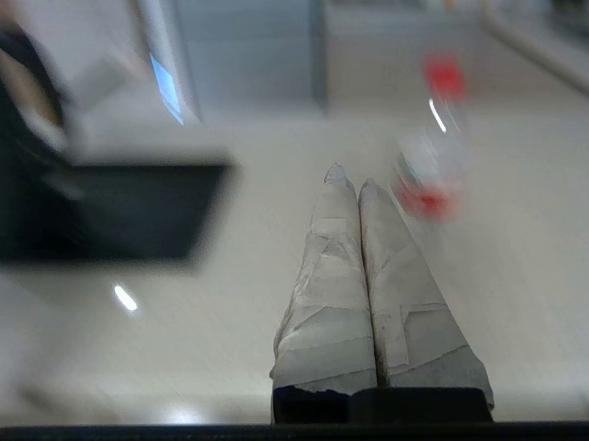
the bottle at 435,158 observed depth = 36.8 cm.
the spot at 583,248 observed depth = 41.7 cm.
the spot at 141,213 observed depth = 51.0 cm.
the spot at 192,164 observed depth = 59.1 cm.
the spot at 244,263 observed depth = 42.6 cm.
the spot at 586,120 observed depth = 68.0 cm.
